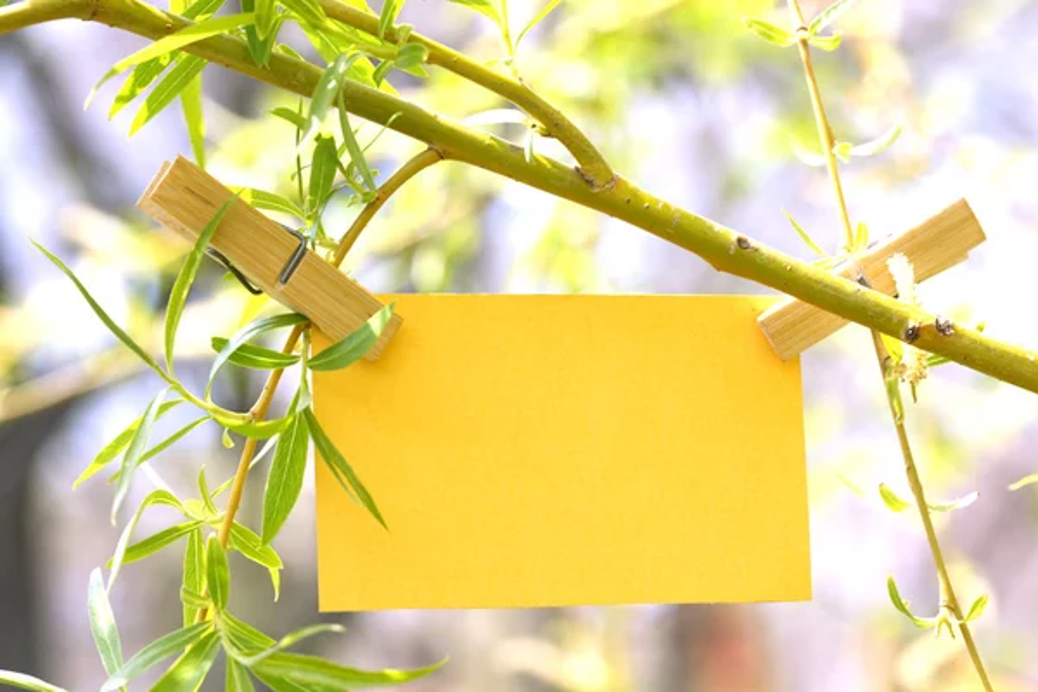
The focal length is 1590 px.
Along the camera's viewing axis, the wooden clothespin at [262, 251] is 15 inches out.
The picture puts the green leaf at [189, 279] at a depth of 15 inches.
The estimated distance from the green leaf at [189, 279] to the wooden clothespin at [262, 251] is 1 inch.
